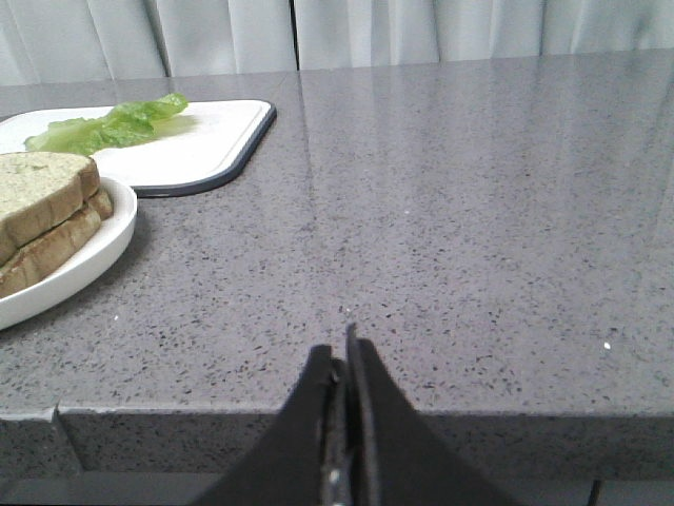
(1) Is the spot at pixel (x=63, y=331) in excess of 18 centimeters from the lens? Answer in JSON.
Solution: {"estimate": true}
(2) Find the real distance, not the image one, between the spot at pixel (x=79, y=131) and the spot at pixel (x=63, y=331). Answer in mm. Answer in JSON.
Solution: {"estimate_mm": 278}
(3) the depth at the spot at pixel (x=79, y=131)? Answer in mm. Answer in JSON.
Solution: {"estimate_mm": 470}
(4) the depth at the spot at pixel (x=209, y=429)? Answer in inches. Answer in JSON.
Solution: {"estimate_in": 8.1}
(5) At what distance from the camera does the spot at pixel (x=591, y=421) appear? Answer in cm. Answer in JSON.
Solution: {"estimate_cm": 19.0}
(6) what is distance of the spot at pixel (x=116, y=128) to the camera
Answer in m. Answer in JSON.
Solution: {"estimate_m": 0.480}
